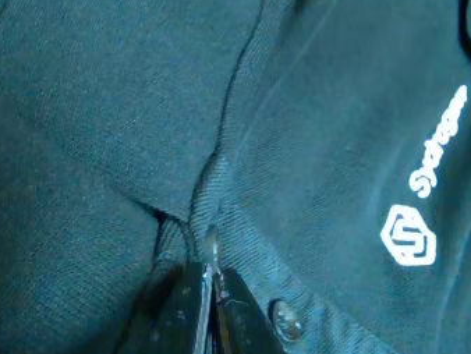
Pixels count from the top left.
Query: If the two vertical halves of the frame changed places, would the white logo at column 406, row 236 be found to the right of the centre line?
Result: no
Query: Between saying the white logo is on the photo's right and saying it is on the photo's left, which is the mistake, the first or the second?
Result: the second
